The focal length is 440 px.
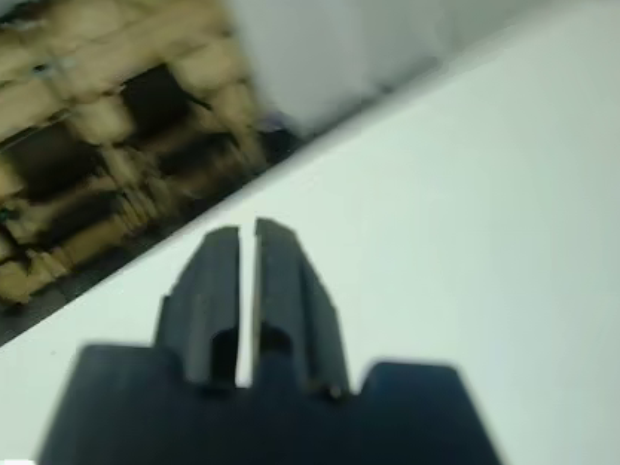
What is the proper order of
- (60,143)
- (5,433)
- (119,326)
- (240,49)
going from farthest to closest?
(240,49) → (60,143) → (119,326) → (5,433)

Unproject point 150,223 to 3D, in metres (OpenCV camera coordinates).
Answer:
(-1.037, -0.064, 2.776)

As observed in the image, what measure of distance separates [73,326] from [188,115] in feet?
7.463

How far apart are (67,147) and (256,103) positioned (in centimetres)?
129.3

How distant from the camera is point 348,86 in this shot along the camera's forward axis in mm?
2942

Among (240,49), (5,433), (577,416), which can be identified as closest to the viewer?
(577,416)

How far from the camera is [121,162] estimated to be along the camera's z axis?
271.6cm

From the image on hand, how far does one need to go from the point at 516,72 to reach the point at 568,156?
0.988 feet

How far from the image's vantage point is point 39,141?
2.343 meters

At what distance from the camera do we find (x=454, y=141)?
0.571 m

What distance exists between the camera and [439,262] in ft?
1.253

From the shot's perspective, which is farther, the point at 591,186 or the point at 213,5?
the point at 213,5

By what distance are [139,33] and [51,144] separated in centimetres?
90.0

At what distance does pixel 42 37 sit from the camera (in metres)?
2.595

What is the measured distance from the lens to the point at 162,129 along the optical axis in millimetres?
2536

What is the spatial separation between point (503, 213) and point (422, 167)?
0.148 metres

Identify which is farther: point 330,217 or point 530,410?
point 330,217

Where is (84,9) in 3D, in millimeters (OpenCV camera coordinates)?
(-1399, -1391, 2676)

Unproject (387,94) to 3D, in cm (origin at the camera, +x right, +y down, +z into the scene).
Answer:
(47.9, -87.5, 299.3)

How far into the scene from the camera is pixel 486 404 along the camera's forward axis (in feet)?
0.853

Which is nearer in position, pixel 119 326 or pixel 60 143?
pixel 119 326

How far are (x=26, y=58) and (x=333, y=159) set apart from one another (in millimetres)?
2780

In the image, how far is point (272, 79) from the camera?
285.8cm
